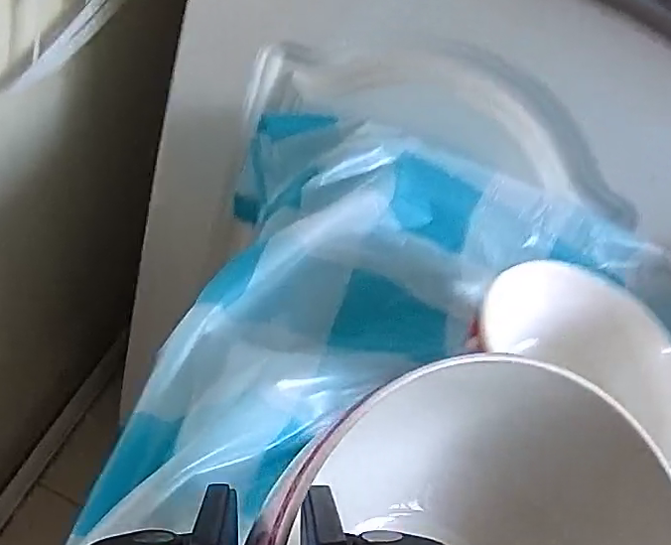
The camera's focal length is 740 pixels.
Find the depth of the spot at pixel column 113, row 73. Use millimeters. 624 mm.
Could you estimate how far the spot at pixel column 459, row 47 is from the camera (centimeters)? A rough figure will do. 46 cm.
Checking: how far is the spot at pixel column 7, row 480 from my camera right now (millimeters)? 809 mm.
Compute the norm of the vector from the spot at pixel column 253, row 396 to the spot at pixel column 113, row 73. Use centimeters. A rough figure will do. 42 cm.
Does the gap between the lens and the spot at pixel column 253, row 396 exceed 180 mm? Yes.
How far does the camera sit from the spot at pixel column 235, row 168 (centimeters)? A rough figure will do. 57 cm.
